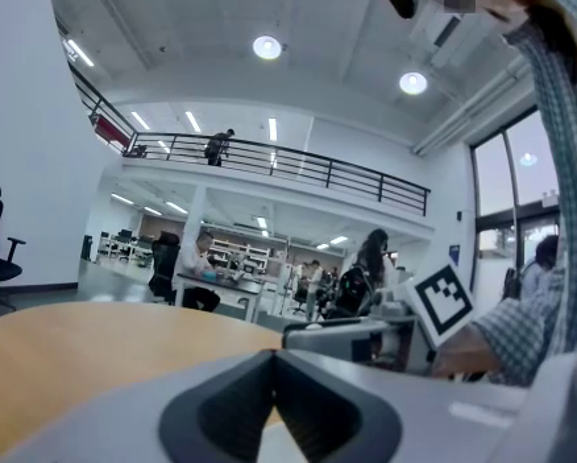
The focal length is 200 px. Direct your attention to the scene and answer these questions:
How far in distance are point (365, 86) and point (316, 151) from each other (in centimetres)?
210.0

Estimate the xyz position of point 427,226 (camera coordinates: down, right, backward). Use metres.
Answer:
(-0.162, 2.999, -3.934)

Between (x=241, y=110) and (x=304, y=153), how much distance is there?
2808 millimetres

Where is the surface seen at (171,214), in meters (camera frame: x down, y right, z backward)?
(-0.639, -3.848, -5.926)

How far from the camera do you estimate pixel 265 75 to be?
13.489ft

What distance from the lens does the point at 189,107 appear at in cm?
523.9

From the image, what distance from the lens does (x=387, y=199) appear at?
427.3cm

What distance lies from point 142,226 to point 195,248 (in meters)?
5.47

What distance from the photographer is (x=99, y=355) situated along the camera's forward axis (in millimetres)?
255

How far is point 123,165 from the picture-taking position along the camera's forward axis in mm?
3575

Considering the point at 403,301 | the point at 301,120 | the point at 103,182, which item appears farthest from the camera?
the point at 301,120

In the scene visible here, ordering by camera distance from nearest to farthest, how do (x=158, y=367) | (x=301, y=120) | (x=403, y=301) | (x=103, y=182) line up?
(x=403, y=301) < (x=158, y=367) < (x=103, y=182) < (x=301, y=120)

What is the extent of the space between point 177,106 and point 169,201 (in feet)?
10.03

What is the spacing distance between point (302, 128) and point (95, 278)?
634.8 cm

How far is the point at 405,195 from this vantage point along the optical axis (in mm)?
4279

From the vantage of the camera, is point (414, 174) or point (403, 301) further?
point (414, 174)

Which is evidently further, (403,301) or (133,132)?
(133,132)

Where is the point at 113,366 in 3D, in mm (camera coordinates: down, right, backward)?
(265, -343, -251)

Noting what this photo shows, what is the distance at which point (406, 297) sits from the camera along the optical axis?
0.570 ft

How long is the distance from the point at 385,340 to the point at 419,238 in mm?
4728

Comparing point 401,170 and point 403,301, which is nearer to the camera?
point 403,301

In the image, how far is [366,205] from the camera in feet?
12.65

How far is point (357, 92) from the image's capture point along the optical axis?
14.040 ft
